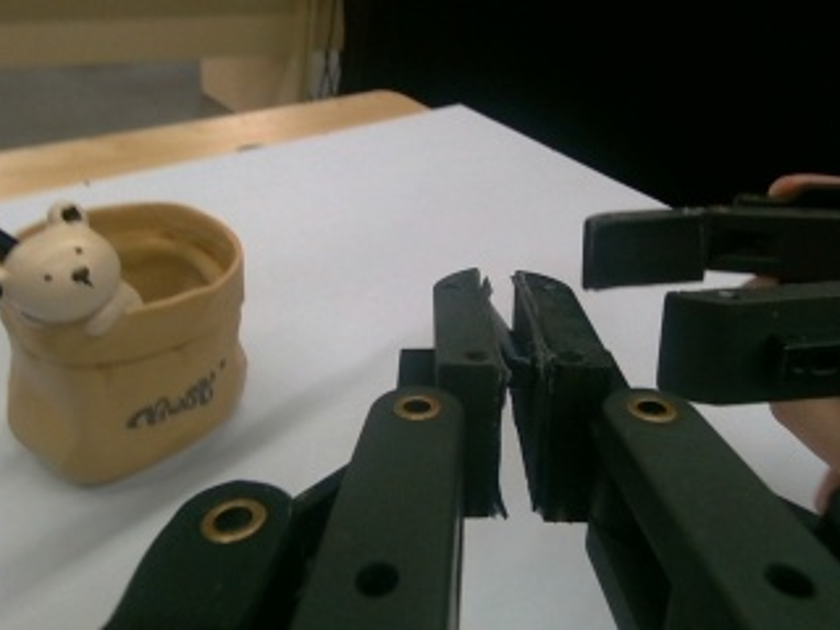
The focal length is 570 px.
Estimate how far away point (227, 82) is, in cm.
206.6
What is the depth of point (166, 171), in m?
0.393
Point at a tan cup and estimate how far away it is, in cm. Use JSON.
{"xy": [119, 395], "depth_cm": 18.6}
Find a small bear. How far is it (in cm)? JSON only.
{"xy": [56, 279], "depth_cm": 15.0}
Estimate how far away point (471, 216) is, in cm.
43.4
